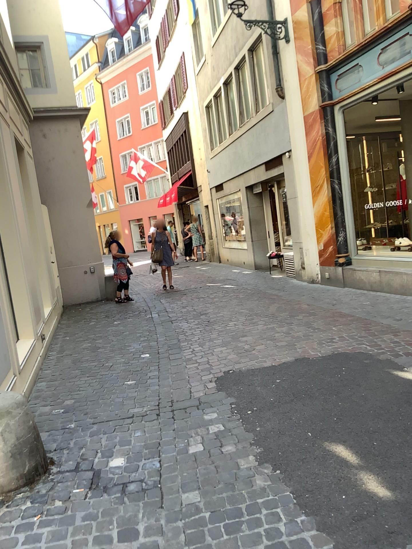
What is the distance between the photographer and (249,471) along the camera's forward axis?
2441mm

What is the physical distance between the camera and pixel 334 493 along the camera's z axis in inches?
84.5

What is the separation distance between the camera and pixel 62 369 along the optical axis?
4.72 metres

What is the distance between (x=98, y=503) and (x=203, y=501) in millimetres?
539

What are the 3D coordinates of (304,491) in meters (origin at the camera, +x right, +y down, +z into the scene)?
(0.47, 1.04, 2.19)

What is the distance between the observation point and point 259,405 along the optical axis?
10.7 ft

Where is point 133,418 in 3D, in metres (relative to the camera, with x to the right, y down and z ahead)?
(-0.53, 1.05, 3.34)

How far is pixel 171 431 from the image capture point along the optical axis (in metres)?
3.06

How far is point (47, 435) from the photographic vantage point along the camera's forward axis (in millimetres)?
3156

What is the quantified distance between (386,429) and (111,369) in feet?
9.07

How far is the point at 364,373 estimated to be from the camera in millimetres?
3559

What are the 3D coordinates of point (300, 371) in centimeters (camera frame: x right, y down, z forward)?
(77, 81, 380)

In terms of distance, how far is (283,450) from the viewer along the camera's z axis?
2592 millimetres

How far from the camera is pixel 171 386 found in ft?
12.9

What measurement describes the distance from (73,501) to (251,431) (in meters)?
1.11
